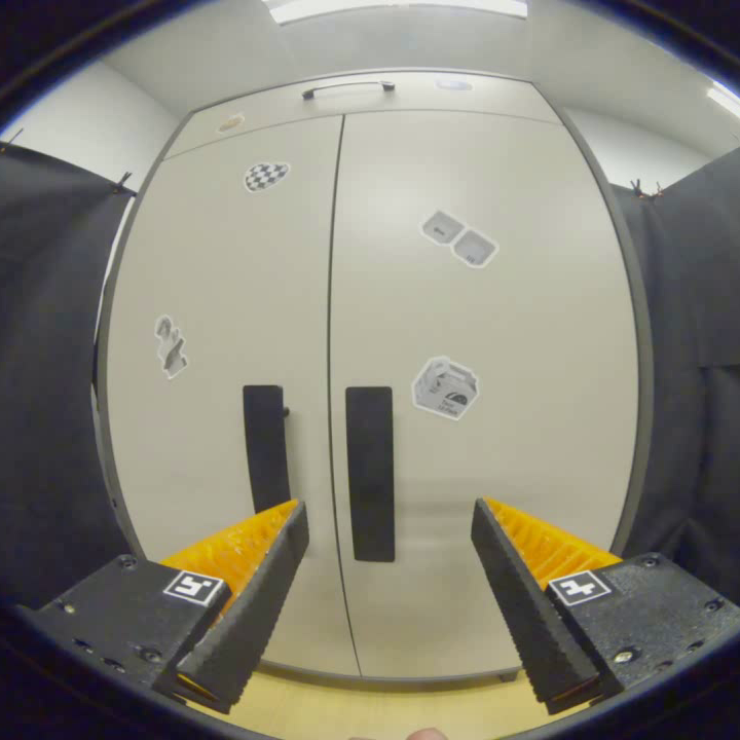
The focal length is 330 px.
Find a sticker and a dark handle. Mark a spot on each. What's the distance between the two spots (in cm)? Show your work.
Sticker: pixel (446, 392), depth ≈ 24.1 cm
Dark handle: pixel (368, 407), depth ≈ 21.9 cm
Gap in the image plane ≈ 5.8 cm
Depth gap = 24.1 − 21.9 = 2.2 cm
Distance = √(gap in the image plane² + depth gap²) = √(5.8² + 2.2²) = 6.2 cm
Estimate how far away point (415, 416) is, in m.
0.24
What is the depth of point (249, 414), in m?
0.21
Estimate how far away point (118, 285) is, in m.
0.26
